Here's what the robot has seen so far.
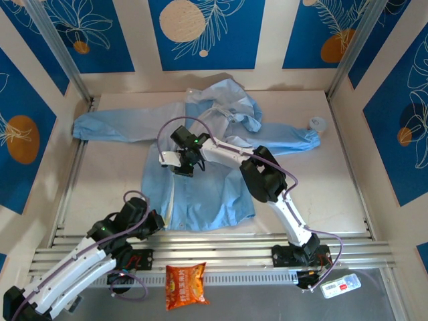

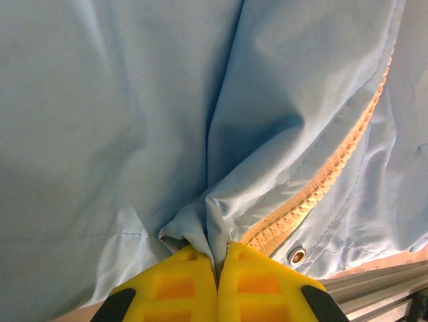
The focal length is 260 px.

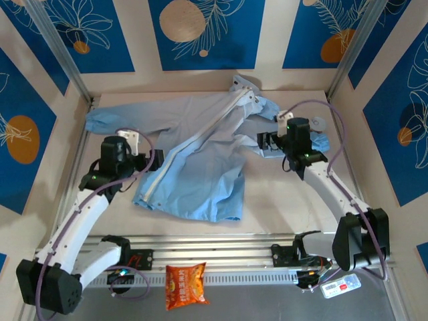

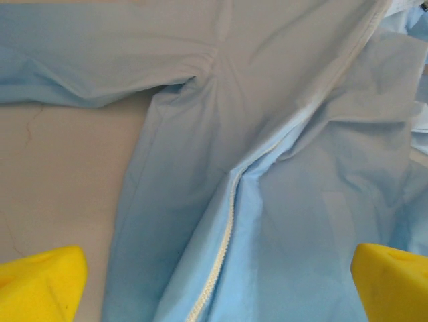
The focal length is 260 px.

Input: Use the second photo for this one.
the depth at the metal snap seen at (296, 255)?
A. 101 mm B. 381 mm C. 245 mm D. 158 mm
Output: D
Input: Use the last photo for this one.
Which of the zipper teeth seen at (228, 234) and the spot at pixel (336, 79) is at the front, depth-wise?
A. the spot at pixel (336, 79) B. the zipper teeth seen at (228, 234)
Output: B
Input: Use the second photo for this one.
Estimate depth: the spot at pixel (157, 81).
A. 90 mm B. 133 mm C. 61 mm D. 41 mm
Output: A
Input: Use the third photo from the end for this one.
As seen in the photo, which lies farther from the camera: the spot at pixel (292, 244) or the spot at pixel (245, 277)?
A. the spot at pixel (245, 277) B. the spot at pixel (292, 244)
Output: B
